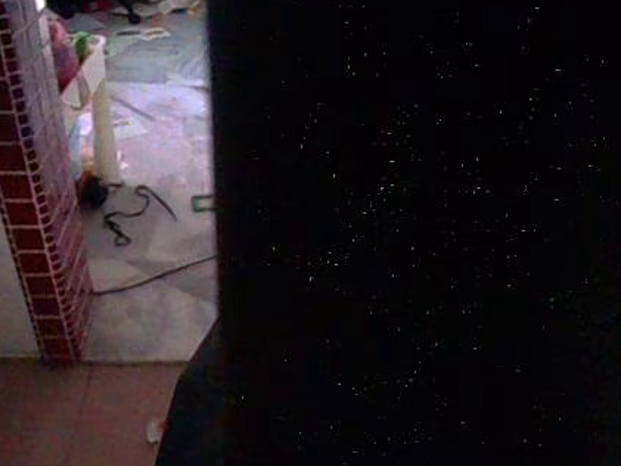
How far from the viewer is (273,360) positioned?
0.07m

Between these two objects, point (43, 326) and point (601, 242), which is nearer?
point (601, 242)

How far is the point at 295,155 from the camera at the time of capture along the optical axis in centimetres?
6.3

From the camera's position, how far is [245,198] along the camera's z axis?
2.49 inches

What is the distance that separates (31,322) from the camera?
1044 mm

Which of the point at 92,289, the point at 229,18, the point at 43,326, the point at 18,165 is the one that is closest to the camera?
the point at 229,18

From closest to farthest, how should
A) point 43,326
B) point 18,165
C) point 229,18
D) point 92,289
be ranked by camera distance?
point 229,18 < point 18,165 < point 43,326 < point 92,289

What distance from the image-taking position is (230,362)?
0.07 meters

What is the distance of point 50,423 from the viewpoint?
100.3cm

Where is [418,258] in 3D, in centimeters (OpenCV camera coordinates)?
(1.1, 0.3, 6.4)

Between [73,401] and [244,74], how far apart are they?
1.11m

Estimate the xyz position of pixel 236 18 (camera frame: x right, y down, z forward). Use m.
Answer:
(-0.008, -0.022, 0.061)

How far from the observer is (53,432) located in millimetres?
990

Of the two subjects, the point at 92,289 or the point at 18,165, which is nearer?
the point at 18,165

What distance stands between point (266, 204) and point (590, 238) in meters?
0.03

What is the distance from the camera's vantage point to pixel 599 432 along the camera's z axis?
0.07 meters

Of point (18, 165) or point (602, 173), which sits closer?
point (602, 173)

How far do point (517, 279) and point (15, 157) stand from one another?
0.91 m

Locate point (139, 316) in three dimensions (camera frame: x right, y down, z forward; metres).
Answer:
(-0.349, 0.169, 1.221)

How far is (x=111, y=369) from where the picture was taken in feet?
3.63

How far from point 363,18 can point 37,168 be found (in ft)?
3.00

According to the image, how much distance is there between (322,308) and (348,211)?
11 millimetres
